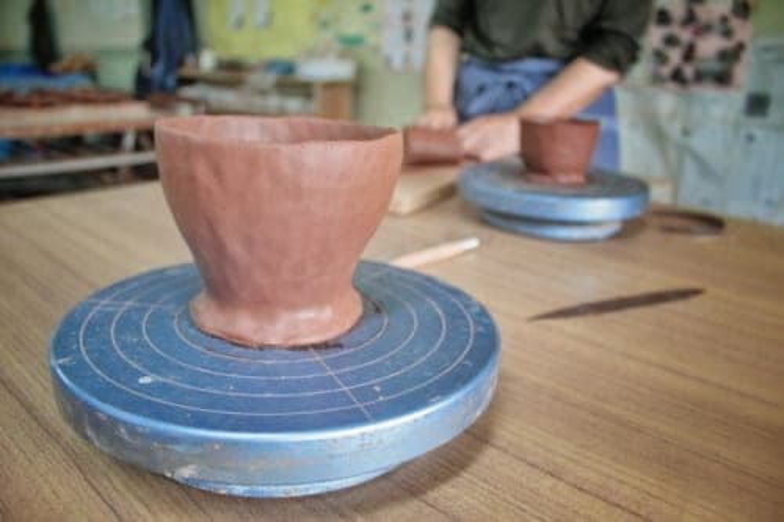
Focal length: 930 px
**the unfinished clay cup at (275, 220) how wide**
It measures about 10.4 cm.

